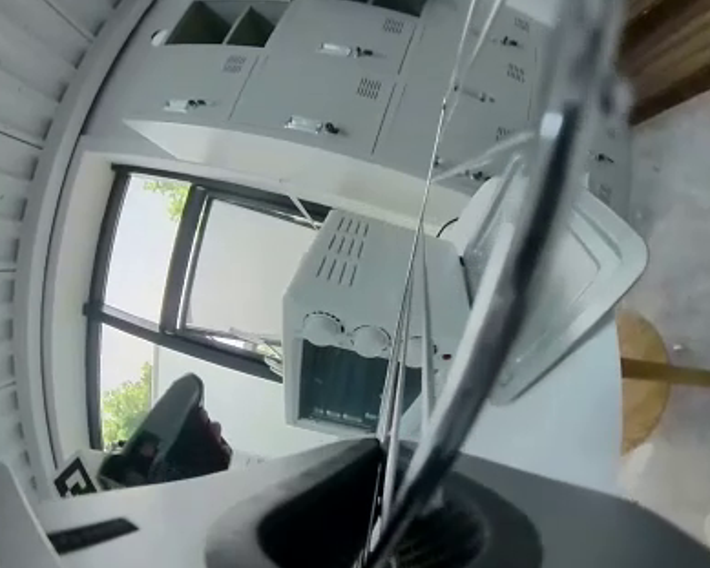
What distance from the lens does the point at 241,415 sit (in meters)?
1.49

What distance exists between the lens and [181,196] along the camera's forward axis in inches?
59.70

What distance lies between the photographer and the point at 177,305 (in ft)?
4.76

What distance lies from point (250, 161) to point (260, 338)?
106.1 cm

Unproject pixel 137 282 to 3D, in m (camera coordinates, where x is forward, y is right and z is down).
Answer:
(1.514, -1.366, -0.029)

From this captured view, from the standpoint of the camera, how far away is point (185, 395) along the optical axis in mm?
236

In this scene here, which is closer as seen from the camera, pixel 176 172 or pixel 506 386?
pixel 506 386

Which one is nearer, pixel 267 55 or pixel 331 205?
pixel 267 55

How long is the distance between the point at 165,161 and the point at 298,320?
1.39 m

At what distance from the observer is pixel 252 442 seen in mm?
1497

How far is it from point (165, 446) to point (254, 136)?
0.79 metres

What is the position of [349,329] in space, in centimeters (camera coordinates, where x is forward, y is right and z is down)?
(32.5, -0.7, 5.4)

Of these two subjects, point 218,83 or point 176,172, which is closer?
point 218,83

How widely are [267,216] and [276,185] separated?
0.42 meters

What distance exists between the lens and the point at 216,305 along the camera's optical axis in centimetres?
156.6

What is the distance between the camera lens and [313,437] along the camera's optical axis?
4.925 feet

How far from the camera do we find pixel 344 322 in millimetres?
323

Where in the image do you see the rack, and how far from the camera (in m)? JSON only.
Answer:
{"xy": [586, 267], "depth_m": 0.206}
